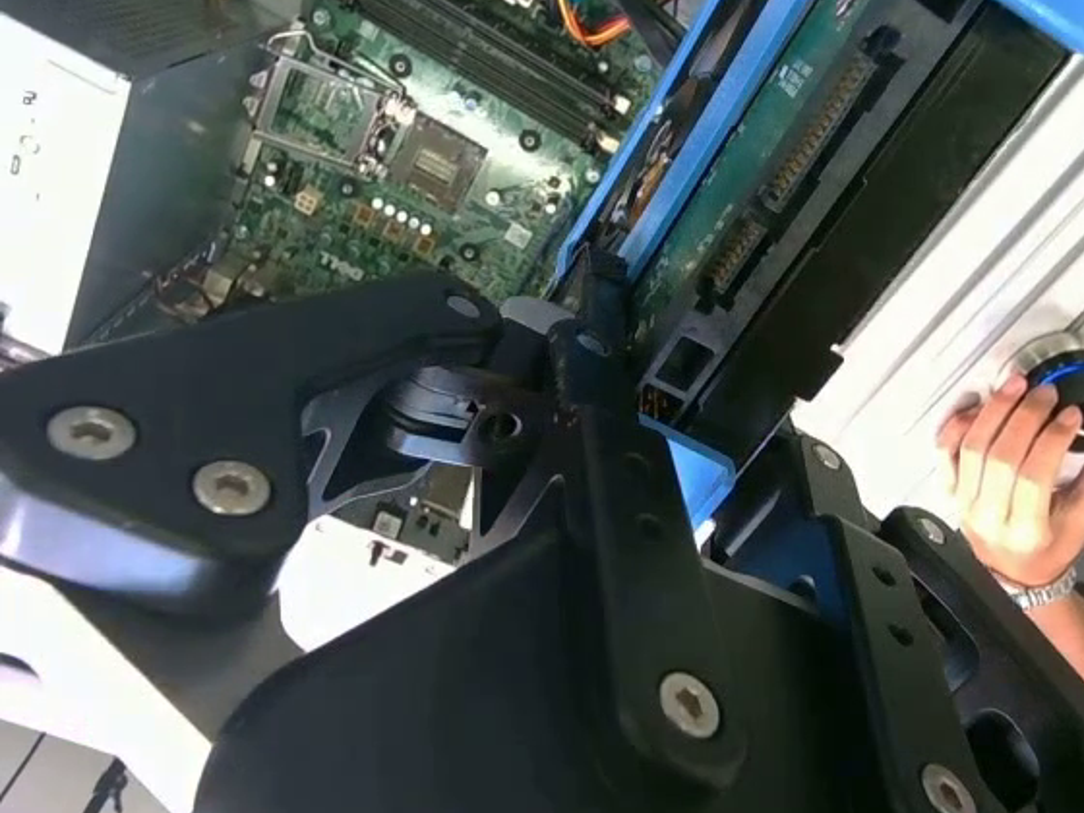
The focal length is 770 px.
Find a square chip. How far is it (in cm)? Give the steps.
Position in the image: (436, 161)
Edge pixels: (403, 143), (471, 182)
Size in pixels = sqrt((471 - 403)^2 + (182 - 143)^2) = 78 px
True size ≈ 4.0 cm
Depth = focal length * true size / size in pixels = 770 * 4.0 / 78 = 39.5 cm
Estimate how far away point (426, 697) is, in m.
0.06
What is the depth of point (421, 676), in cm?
6.5
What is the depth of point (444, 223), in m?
0.44
